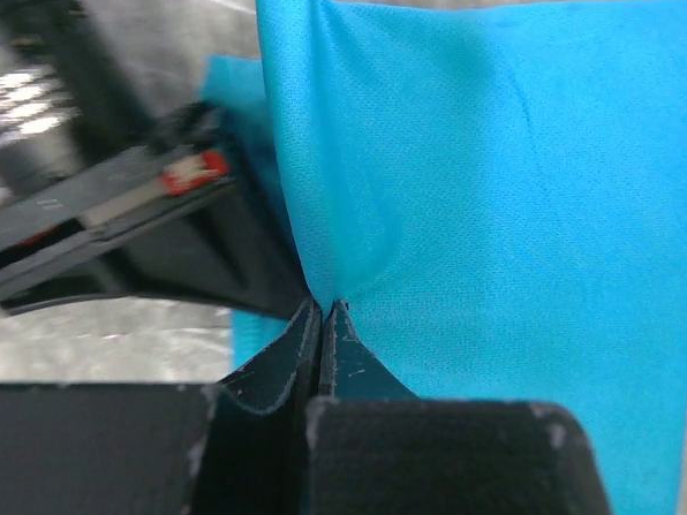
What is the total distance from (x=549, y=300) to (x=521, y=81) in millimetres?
103

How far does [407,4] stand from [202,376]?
7.98 inches

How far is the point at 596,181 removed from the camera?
210 mm

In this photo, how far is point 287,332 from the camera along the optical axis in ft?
0.367

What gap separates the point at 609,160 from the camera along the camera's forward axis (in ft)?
0.686

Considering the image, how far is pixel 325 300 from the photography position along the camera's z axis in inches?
6.59

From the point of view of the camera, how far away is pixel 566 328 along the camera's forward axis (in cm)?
21.8

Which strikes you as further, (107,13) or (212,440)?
(107,13)

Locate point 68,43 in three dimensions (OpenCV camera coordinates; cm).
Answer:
(-8.6, -6.7, 13.9)

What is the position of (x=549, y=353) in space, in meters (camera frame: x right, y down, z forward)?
(0.101, 0.047, 0.219)

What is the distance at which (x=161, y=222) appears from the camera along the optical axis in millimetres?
156

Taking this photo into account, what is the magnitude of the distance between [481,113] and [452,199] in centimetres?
4.1

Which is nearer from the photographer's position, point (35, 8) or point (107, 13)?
point (35, 8)

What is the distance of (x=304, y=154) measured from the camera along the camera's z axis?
15.9 cm

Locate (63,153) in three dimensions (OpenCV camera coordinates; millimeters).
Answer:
(-88, -33, 140)

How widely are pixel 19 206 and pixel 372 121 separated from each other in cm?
13.6

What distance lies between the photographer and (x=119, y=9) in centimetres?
20.6

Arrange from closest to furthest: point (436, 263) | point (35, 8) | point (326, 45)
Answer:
point (35, 8) → point (326, 45) → point (436, 263)

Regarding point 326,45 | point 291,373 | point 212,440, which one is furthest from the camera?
point 326,45

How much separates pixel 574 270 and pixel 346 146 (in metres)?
0.124

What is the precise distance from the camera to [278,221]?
19.7cm

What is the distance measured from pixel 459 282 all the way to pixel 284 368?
0.461ft
